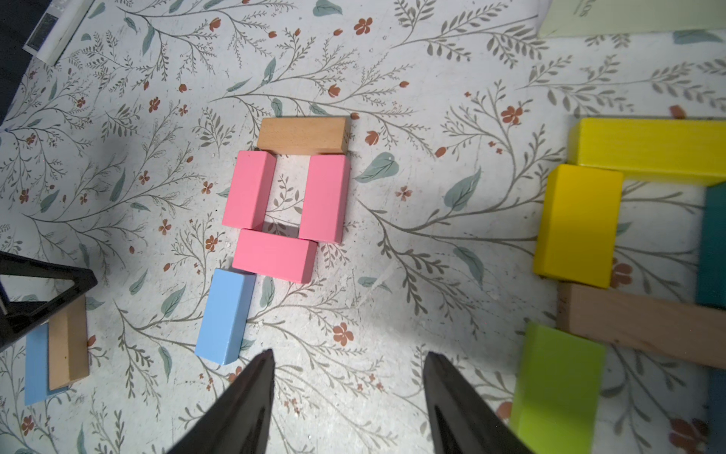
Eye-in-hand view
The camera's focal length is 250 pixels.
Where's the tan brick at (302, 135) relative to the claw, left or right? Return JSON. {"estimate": "left"}
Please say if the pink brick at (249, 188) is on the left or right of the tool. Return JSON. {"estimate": "left"}
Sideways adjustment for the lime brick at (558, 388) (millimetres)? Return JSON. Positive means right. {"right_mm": 103}
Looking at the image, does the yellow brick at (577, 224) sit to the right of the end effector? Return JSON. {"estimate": true}
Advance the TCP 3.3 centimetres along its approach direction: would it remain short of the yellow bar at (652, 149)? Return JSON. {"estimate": true}
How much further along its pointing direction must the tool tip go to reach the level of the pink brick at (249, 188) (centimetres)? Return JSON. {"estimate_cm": 13.1}
